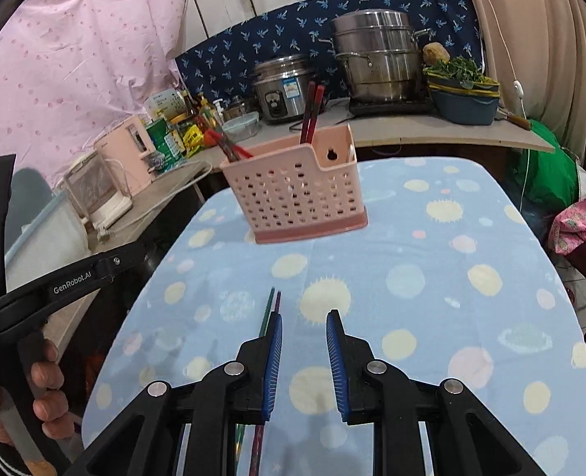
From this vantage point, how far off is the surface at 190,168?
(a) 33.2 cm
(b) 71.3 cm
(b) 71.3 cm

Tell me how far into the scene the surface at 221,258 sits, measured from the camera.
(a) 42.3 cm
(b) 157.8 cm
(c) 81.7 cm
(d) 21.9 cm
(a) 42.3 cm

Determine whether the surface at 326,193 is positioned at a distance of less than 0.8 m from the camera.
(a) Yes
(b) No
(a) Yes

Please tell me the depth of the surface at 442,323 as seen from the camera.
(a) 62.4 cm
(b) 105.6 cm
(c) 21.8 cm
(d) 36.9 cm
(c) 21.8 cm

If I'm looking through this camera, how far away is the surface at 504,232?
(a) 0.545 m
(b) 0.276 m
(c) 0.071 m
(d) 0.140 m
(b) 0.276 m

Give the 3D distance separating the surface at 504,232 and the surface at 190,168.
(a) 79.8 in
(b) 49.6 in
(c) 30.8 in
(c) 30.8 in

